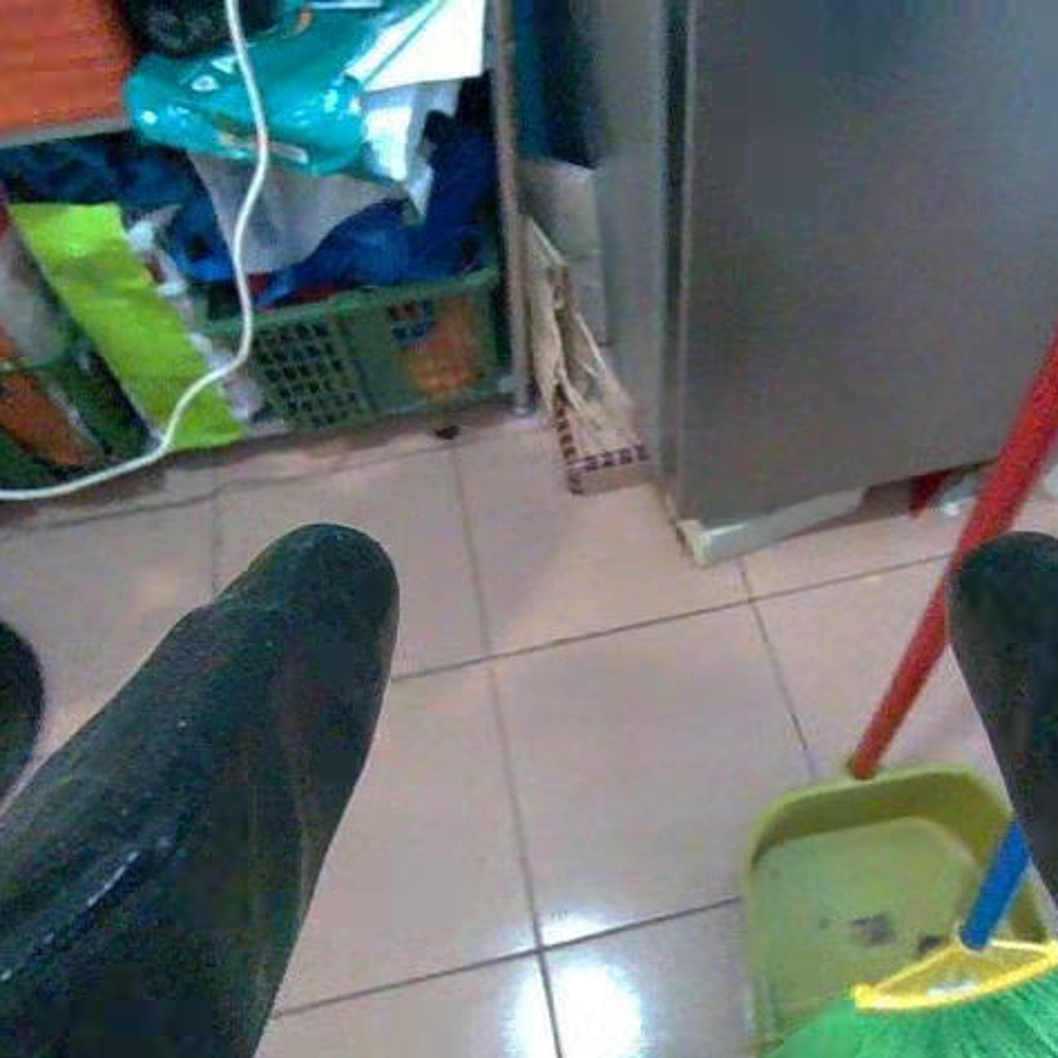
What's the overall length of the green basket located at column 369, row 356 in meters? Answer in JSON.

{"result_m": 0.255}

